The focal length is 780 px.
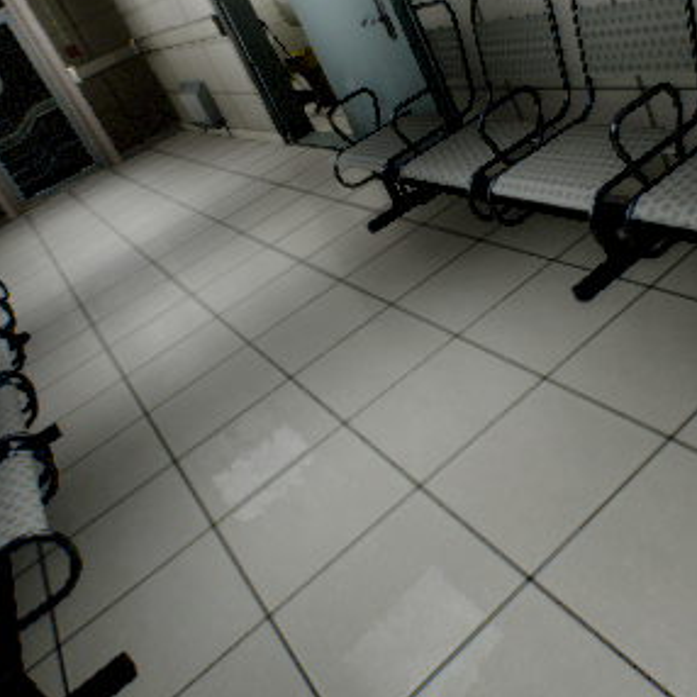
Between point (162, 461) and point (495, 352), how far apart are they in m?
1.32

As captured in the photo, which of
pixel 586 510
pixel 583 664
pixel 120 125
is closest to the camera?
pixel 583 664

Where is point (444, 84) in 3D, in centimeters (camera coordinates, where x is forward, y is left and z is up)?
(347, -45, 125)

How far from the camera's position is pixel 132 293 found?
16.3ft

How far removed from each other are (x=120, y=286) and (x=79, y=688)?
327cm

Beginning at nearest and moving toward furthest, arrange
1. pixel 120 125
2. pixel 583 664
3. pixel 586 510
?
1. pixel 583 664
2. pixel 586 510
3. pixel 120 125

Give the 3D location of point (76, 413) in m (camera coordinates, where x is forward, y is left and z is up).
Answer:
(3.85, 1.20, -0.24)

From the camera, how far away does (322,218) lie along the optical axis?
4548 millimetres

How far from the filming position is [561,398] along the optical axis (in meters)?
2.29

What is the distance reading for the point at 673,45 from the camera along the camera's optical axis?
2.25 metres

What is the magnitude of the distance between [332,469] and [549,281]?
1024 millimetres

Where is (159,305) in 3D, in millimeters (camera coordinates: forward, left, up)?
(4554, 1027, 281)

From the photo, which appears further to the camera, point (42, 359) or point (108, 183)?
point (108, 183)

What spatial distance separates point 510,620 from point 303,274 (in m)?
2.44

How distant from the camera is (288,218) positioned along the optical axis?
15.8ft

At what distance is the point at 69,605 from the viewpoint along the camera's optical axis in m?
2.67

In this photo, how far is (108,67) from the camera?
890 cm

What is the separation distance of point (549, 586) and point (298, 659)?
0.63m

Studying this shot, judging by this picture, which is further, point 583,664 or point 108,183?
point 108,183

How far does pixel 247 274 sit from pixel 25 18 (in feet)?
19.8

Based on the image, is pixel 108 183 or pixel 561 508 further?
pixel 108 183

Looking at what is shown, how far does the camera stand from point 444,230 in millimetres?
3627

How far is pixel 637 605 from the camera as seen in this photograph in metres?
1.68
